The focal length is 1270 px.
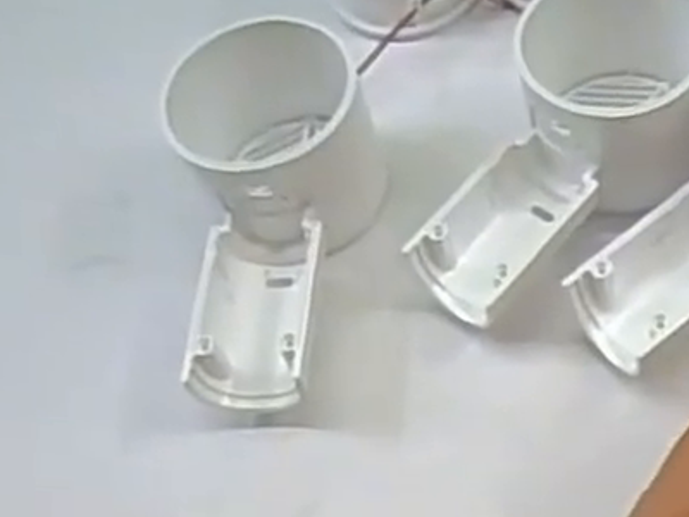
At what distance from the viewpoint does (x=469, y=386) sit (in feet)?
1.25

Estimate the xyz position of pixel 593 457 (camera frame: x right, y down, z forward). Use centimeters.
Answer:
(7.1, 5.7, 35.9)

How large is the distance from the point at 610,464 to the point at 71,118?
236 mm

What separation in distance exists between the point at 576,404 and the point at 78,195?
0.19 metres

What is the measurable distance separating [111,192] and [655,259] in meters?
0.19

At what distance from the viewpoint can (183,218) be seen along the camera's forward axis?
17.54 inches

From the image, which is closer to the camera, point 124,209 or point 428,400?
point 428,400

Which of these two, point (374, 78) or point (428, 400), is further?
point (374, 78)

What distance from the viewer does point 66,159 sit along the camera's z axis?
1.538 feet

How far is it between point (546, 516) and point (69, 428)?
15.2cm

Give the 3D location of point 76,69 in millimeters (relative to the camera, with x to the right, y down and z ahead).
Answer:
(-96, -69, 491)

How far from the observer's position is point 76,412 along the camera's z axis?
415 millimetres

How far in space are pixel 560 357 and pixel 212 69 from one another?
0.14 metres

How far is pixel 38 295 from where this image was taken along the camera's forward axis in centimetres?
44.2

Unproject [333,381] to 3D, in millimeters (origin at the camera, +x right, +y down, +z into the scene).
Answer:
(-3, 37, 391)

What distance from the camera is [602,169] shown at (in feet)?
1.23

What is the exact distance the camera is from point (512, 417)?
373 mm

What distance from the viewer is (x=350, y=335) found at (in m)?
0.40

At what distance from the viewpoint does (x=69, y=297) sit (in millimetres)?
437

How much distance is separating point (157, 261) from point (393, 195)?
0.08 meters
